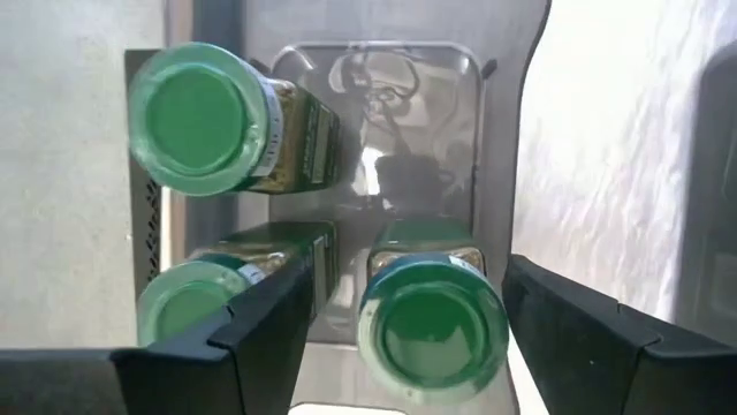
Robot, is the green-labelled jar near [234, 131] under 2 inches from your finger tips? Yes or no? no
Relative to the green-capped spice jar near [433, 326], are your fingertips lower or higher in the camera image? In the camera image, the fingertips appear higher than the green-capped spice jar near [433, 326].
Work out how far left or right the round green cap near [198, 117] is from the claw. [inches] For the round green cap near [198, 117]: 2.2 inches to the left.
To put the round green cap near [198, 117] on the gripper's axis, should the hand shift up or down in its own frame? In gripper coordinates, the vertical direction toward the round green cap near [198, 117] is up.
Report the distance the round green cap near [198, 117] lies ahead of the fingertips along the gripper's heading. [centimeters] About 0.7 centimeters, forward only.
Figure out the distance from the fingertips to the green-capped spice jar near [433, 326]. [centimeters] 1.7 centimeters away.
